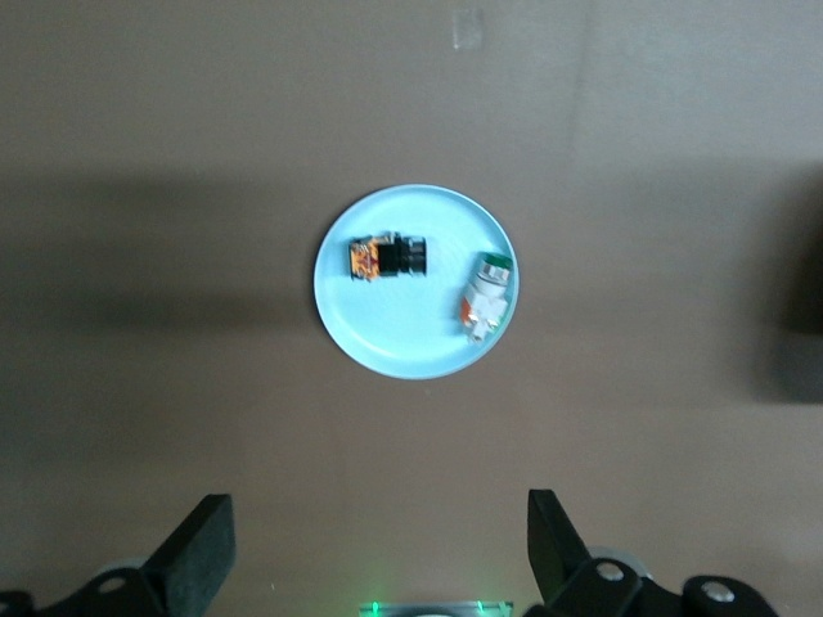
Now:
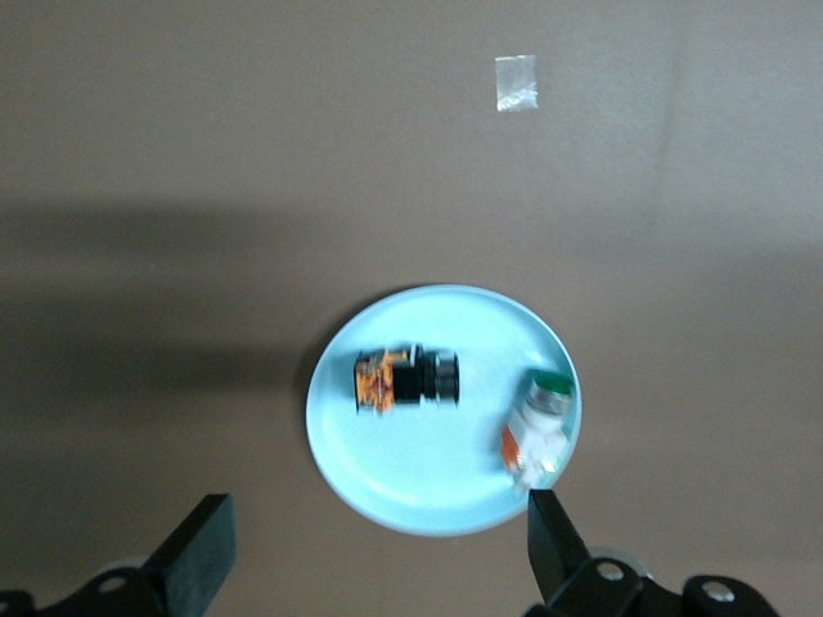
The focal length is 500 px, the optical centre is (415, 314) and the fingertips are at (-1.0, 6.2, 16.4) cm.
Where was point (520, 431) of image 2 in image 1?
[471, 295]
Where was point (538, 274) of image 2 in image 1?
[486, 178]
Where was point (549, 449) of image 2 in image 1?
[493, 309]
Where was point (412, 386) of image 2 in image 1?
[391, 261]
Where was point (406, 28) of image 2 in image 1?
out of view
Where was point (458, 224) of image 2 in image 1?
[425, 139]
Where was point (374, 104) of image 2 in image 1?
[362, 46]
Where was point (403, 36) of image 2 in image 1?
out of view
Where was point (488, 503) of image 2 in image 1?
[448, 356]
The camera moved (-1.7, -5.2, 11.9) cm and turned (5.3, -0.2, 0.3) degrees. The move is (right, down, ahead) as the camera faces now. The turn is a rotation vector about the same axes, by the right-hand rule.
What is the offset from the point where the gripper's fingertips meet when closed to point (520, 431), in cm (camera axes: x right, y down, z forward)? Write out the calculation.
Same point in image 1: (471, 295)
Lens distortion: small
With the camera's turn undone = (471, 295) rotated by (-5.3, 0.2, -0.3) degrees = (473, 341)
Shift in y = 341 - 431 = -90 px
Pixels from centre = 341 - 314 = 27 px
Depth = (focal length * move down - pixels from centre * move ahead) / shift = (500 * (-5.2) - 27 * 11.9) / (-90) = (-2600 - 321.3) / (-90) = -2921.3 / (-90) = 32.5 cm
Right of the camera = (x - centre x) * depth / focal length = (520 - 415) * 32.5 / 500 = 6.8 cm
Down from the camera = (y - centre y) * depth / focal length = (431 - 314) * 32.5 / 500 = 7.6 cm
From the fingertips = (right, down, depth) - fingertips = (6.8, 7.6, 32.5) - (-1.0, 6.2, 16.4) = (7.8, 1.4, 16.1) cm
Between the fingers? no
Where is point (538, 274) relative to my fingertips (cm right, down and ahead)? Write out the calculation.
Same point in image 1: (486, 178)
Lens distortion: small
With the camera's turn undone = (486, 178) rotated by (-5.3, 0.2, -0.3) degrees = (486, 226)
Shift in x = 486 - 538 = -52 px
Pixels from centre = 486 - 415 = 71 px
Depth = (focal length * move right - pixels from centre * move ahead) / shift = (500 * (-1.7) - 71 * 11.9) / (-52) = (-850 - 844.9) / (-52) = -1694.9 / (-52) = 32.6 cm
Right of the camera = (x - centre x) * depth / focal length = (538 - 415) * 32.6 / 500 = 8.0 cm
Down from the camera = (y - centre y) * depth / focal length = (274 - 314) * 32.6 / 500 = -2.6 cm
From the fingertips = (right, down, depth) - fingertips = (8.0, -2.6, 32.6) - (-1.0, 6.2, 16.4) = (9.0, -8.8, 16.2) cm
Between the fingers? no
